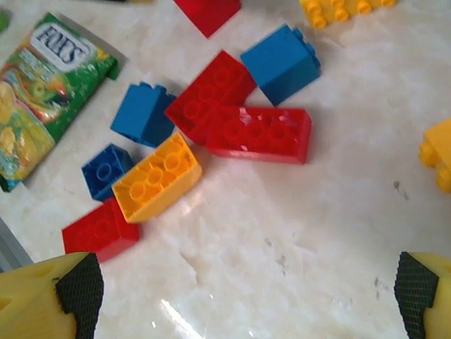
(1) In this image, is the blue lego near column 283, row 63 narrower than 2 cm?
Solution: no
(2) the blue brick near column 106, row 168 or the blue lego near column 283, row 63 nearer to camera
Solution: the blue lego
